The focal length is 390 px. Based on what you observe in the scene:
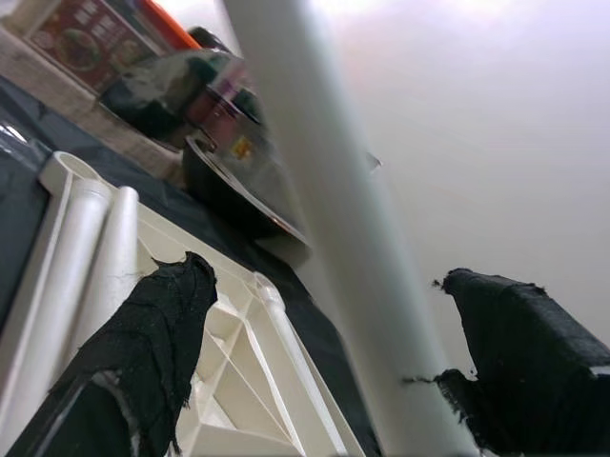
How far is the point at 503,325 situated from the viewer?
0.251 feet

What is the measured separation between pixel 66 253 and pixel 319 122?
325mm

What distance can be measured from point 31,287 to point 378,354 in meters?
0.310

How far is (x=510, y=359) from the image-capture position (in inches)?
2.91

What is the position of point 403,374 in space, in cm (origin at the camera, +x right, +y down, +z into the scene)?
(1.9, 2.9, 7.8)

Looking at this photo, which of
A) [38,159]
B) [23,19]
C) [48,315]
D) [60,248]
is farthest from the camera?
[23,19]

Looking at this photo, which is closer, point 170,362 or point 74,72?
point 170,362

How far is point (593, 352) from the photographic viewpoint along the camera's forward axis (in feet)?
0.198

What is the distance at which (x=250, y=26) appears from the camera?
3.16 inches

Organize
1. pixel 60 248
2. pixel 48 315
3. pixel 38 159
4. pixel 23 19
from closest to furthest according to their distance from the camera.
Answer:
pixel 48 315 < pixel 60 248 < pixel 38 159 < pixel 23 19

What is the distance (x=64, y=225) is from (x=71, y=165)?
0.453 ft

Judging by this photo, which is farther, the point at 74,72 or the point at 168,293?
the point at 74,72

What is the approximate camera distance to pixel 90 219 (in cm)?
38.4

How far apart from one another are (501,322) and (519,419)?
1.7cm

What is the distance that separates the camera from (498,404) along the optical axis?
7.5 centimetres

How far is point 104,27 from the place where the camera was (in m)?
0.950

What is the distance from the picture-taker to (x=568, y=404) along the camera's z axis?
0.198ft

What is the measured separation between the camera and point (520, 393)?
71 mm

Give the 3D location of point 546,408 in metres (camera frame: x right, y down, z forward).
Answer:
(0.040, 0.030, 0.065)

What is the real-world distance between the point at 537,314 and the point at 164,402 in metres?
0.069

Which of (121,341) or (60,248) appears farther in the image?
(60,248)

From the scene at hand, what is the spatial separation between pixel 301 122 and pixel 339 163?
1.2 centimetres

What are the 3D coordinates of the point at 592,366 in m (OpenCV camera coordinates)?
(0.043, 0.020, 0.059)
